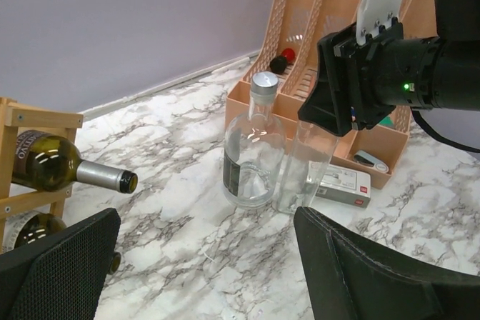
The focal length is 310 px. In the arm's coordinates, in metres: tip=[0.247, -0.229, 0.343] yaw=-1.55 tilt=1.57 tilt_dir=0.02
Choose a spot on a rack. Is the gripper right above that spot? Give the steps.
Rack: at (17, 116)
Going straight down, the gripper lands: below the image
Gap right in the image ≈ -0.207 m
Gap up in the image ≈ 0.182 m
Image right, in the arm's axes = (cos(yaw), sin(yaw)) = (cos(-1.55), sin(-1.55)) = (0.021, -1.000)
Image up, in the arm's axes = (-sin(yaw), cos(yaw)) = (1.000, 0.021)
Move = gap right × image right + gap up × image up = -0.207 × (0.021, -1.000) + 0.182 × (1.000, 0.021) = (0.178, 0.211) m
Goal = tip + move = (0.247, -0.229) + (0.178, 0.211) = (0.425, -0.018) m
Distance to move = √(0.178² + 0.211²) = 0.276 m
Lined up (within 0.02 m)? 0.276 ≥ 0.02, so no
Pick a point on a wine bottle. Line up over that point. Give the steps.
Wine bottle: at (30, 225)
Going straight down, the gripper lands: below the image
Gap right in the image ≈ -0.224 m
Gap up in the image ≈ 0.123 m
Image right, in the arm's axes = (cos(yaw), sin(yaw)) = (cos(-1.55), sin(-1.55)) = (0.021, -1.000)
Image up, in the arm's axes = (-sin(yaw), cos(yaw)) = (1.000, 0.021)
Move = gap right × image right + gap up × image up = -0.224 × (0.021, -1.000) + 0.123 × (1.000, 0.021) = (0.118, 0.227) m
Goal = tip + move = (0.247, -0.229) + (0.118, 0.227) = (0.365, -0.002) m
Distance to move = √(0.118² + 0.227²) = 0.256 m
Already lined up (within 0.02 m)? 0.256 ≥ 0.02, so no
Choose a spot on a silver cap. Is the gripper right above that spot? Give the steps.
Silver cap: at (266, 81)
Going straight down, the gripper lands: below the image
Gap right in the image ≈ 0.067 m
Gap up in the image ≈ 0.248 m
Image right, in the arm's axes = (cos(yaw), sin(yaw)) = (cos(-1.55), sin(-1.55)) = (0.021, -1.000)
Image up, in the arm's axes = (-sin(yaw), cos(yaw)) = (1.000, 0.021)
Move = gap right × image right + gap up × image up = 0.067 × (0.021, -1.000) + 0.248 × (1.000, 0.021) = (0.249, -0.062) m
Goal = tip + move = (0.247, -0.229) + (0.249, -0.062) = (0.496, -0.291) m
Distance to move = √(0.249² + (-0.062)²) = 0.257 m
Lined up (within 0.02 m)? 0.257 ≥ 0.02, so no
